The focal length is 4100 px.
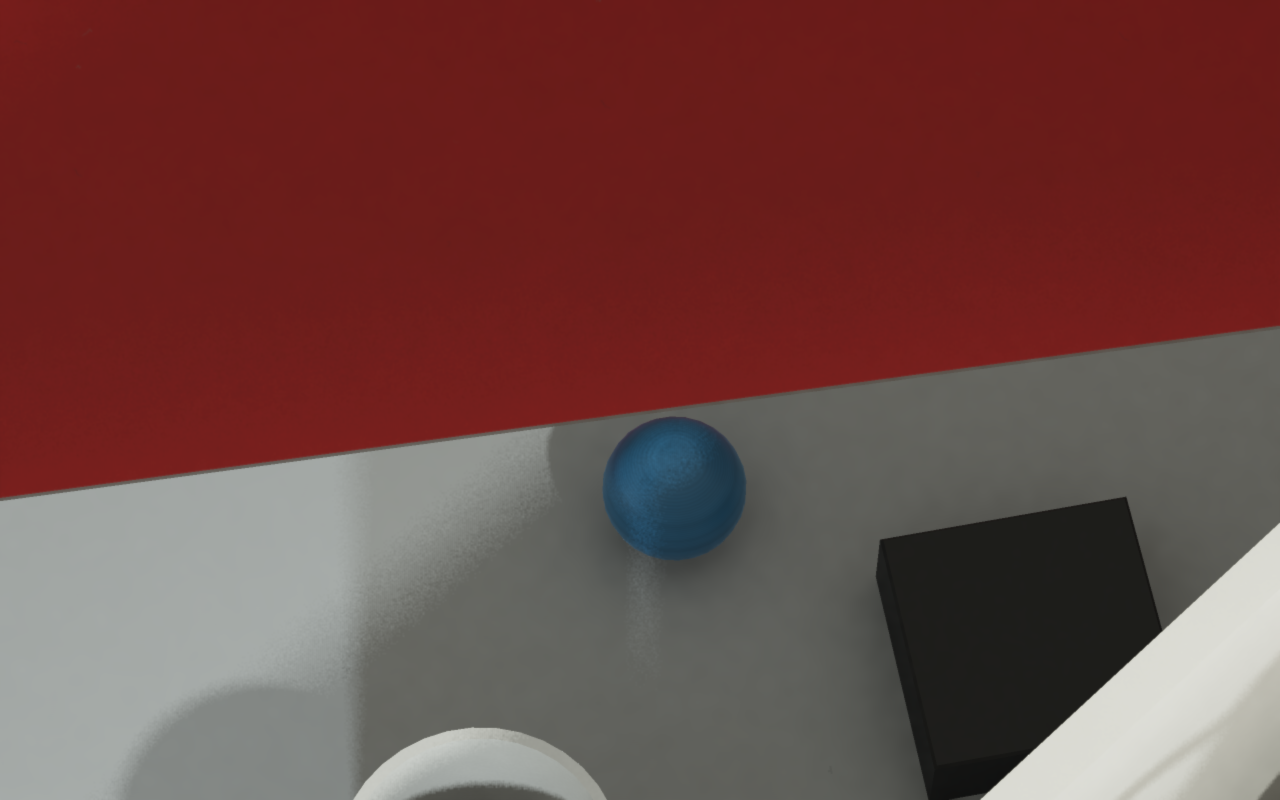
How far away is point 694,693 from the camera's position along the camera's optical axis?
3.699ft

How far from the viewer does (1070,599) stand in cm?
111.1

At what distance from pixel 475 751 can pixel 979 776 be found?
0.480 ft

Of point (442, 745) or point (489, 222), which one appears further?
point (489, 222)

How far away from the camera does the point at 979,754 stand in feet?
3.58

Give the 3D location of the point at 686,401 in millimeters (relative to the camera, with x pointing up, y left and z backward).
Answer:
(-1, -21, -1862)

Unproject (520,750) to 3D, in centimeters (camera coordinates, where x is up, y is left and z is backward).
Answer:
(-8.9, 3.0, -103.6)

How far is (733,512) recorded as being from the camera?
1.12 meters

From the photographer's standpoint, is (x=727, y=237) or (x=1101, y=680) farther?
(x=727, y=237)

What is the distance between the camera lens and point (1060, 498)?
1.15 m

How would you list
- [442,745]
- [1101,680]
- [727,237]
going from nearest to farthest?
[442,745]
[1101,680]
[727,237]

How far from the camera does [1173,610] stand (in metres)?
1.14

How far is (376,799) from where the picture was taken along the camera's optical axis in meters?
1.03

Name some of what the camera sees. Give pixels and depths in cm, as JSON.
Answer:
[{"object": "ball", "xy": [674, 488], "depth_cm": 111.4}]

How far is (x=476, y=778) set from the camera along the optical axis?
1.06 metres

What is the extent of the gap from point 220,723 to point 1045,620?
0.23 meters

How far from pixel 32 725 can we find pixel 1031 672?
273 mm

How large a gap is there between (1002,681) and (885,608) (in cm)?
4.7
